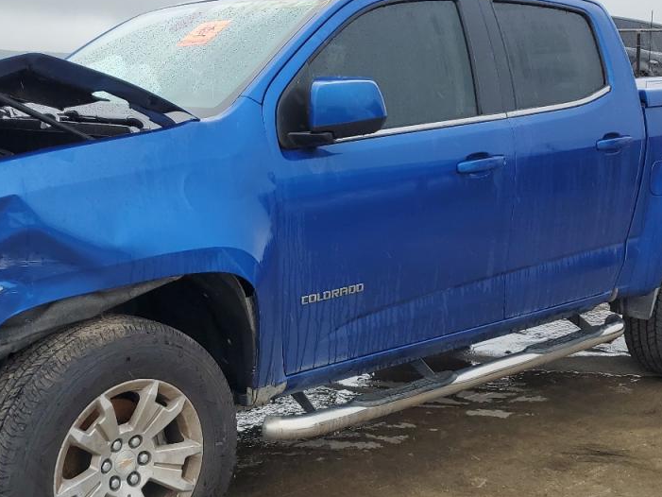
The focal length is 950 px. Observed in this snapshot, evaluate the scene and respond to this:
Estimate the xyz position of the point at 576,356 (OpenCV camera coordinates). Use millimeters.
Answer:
(1426, 636, 5677)

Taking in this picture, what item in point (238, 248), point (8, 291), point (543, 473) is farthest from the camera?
point (543, 473)

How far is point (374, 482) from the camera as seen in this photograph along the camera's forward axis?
3.73 m

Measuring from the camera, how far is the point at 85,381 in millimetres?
2597

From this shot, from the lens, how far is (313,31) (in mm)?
3346

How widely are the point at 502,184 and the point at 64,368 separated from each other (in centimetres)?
196

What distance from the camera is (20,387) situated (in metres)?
2.54

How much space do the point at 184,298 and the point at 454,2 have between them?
5.50 feet

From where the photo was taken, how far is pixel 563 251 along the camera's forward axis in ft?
13.7

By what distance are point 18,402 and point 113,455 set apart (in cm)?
34

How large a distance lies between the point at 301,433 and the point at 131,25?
2.17m

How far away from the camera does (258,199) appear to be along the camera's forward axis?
3035 millimetres

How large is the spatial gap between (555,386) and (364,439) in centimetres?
135

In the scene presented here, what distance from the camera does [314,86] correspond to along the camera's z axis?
10.1ft

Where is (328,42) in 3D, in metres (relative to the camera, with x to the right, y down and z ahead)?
(-0.01, -0.72, 3.40)

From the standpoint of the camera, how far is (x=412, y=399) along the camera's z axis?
356 cm

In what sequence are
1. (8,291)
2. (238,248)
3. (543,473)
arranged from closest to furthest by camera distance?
(8,291) < (238,248) < (543,473)

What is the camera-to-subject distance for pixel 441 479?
3777mm

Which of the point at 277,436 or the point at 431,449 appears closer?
the point at 277,436

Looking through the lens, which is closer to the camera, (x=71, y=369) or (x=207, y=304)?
(x=71, y=369)

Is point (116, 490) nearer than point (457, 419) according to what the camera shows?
Yes

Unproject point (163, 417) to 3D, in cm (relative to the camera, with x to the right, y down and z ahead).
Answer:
(-50, 51, 280)

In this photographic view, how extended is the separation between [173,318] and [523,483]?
1552mm
